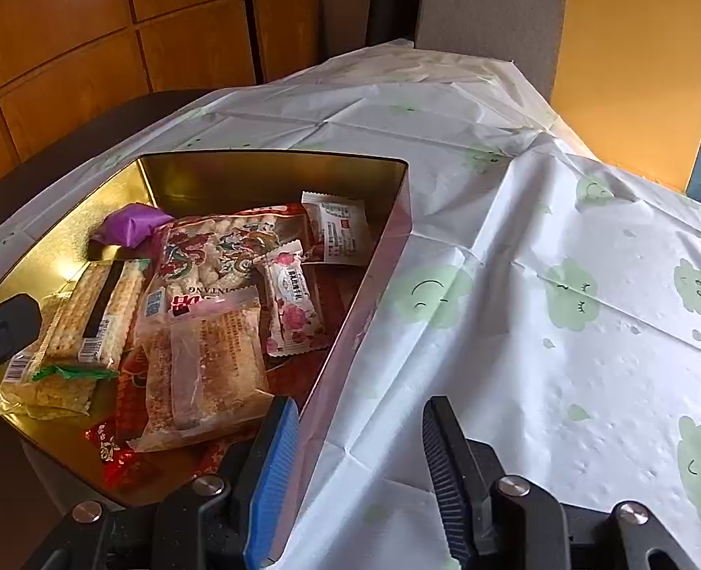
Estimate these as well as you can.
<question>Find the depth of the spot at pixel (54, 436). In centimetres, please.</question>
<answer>20 centimetres</answer>
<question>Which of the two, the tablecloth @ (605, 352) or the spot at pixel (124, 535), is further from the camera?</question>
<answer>the tablecloth @ (605, 352)</answer>
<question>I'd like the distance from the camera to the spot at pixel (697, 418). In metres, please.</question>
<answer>0.18 metres</answer>
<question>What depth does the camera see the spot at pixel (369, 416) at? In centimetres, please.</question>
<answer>21 centimetres</answer>
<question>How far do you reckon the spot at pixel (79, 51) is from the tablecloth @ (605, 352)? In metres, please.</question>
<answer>1.04 metres</answer>
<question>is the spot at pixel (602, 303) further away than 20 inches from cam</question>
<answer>no</answer>
